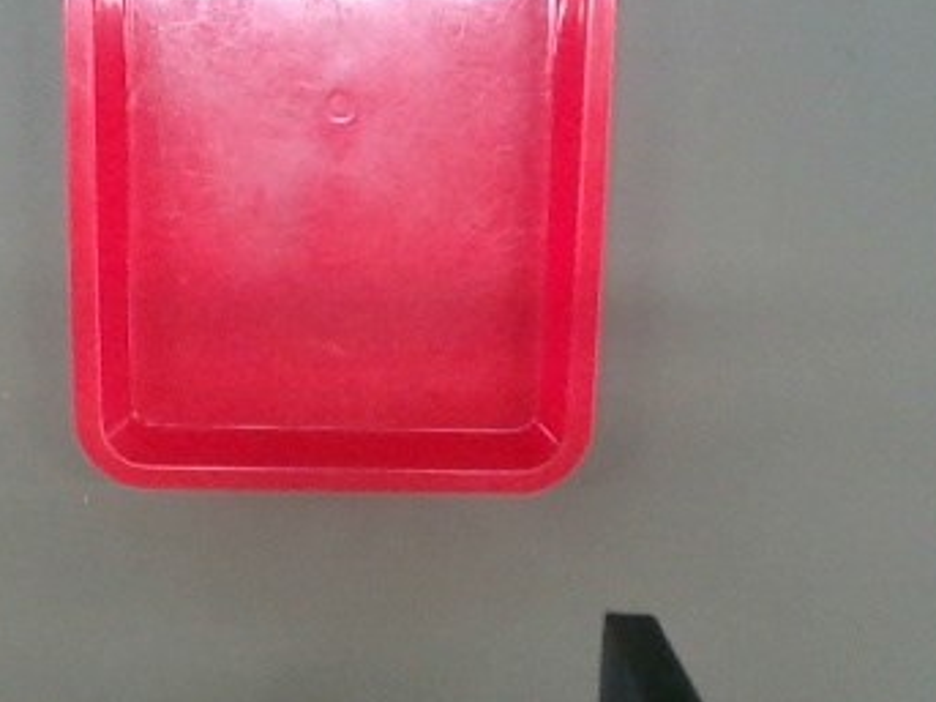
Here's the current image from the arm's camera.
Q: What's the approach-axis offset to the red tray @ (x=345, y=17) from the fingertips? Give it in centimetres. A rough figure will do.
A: 39
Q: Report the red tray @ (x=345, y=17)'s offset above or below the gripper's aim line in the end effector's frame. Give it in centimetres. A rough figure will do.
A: up: 13
